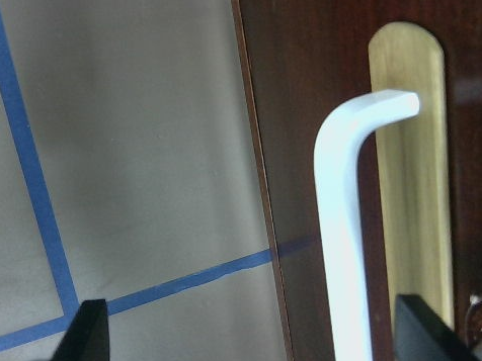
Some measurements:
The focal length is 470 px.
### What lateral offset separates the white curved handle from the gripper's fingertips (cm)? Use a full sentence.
Measured left/right from the fingertips, the white curved handle sits 2.8 cm to the right.

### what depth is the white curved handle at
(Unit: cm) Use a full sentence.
The white curved handle sits 13.7 cm from the camera.

